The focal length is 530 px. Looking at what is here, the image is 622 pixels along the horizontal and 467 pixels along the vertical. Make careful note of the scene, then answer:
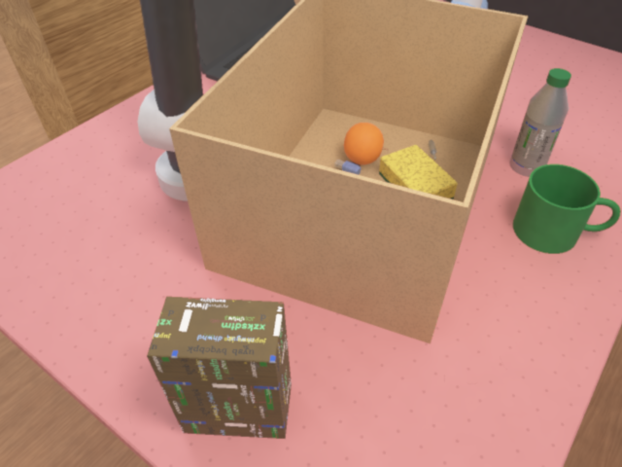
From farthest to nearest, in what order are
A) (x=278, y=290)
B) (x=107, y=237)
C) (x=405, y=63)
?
(x=405, y=63) > (x=107, y=237) > (x=278, y=290)

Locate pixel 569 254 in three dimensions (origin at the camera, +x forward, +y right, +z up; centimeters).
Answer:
(69.8, 34.8, -2.8)

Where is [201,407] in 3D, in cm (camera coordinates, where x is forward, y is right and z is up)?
(49.6, -10.1, -16.1)

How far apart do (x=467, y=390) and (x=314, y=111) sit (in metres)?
0.53

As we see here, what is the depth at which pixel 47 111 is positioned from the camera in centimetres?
184.4

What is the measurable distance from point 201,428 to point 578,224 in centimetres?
51.2

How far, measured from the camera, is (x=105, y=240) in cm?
73.1

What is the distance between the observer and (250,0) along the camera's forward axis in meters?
1.09

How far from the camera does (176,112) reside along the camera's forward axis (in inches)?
27.47

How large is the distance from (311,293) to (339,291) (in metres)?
0.04

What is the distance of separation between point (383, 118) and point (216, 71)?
1.118 ft

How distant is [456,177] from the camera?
805 millimetres

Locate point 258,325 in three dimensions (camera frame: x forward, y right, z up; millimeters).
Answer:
(450, -45, -78)

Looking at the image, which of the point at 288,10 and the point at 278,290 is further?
the point at 288,10

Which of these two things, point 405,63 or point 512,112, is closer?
point 405,63

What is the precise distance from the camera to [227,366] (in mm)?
436

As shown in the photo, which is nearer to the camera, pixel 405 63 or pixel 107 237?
pixel 107 237

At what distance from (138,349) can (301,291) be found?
19.8 cm

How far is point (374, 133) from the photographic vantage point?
2.579 feet

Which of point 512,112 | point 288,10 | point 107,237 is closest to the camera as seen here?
point 107,237

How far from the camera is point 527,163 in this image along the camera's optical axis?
0.79 meters

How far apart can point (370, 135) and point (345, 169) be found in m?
0.07

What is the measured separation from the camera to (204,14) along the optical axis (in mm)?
1005
